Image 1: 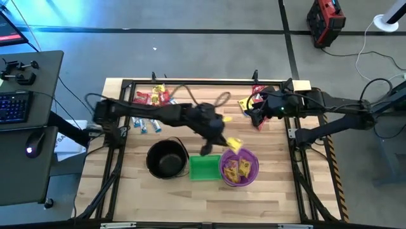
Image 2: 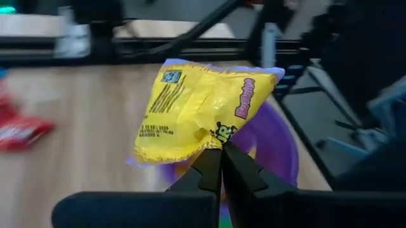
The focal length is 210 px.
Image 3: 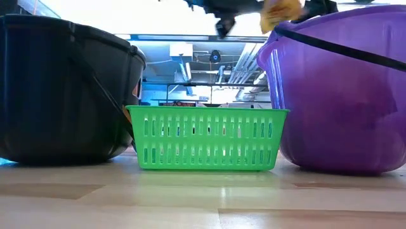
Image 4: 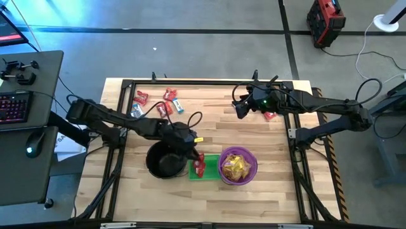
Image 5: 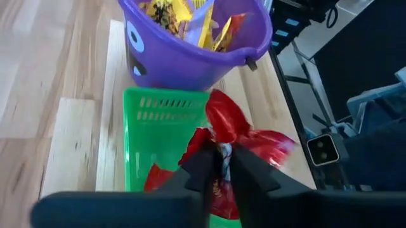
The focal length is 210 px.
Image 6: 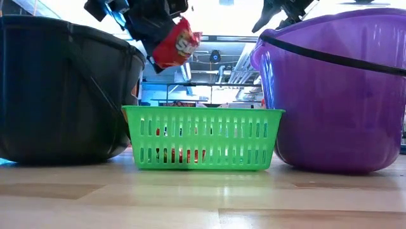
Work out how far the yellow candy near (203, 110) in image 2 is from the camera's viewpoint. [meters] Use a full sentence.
The yellow candy near (203, 110) in image 2 is at a depth of 0.110 m.

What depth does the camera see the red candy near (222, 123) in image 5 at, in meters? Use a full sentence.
The red candy near (222, 123) in image 5 is at a depth of 0.105 m.

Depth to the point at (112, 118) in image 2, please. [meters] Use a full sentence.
The picture puts the point at (112, 118) in image 2 at a depth of 0.364 m.

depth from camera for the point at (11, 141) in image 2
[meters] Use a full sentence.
Along the camera's viewing axis, the point at (11, 141) in image 2 is 0.290 m out.

